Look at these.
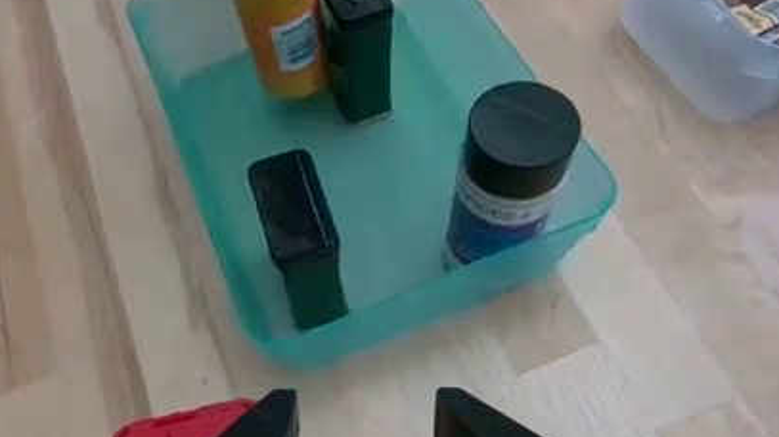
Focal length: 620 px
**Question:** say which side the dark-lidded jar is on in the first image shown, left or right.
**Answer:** right

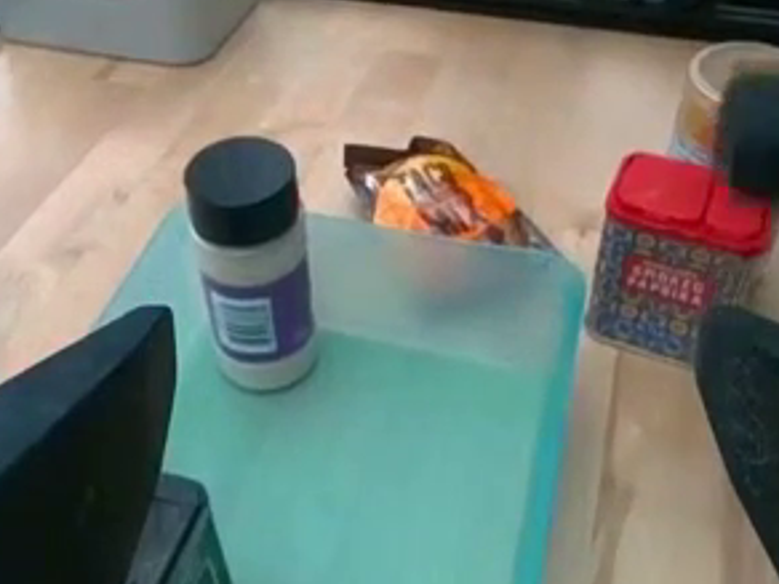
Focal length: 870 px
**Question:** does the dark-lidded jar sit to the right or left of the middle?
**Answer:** left

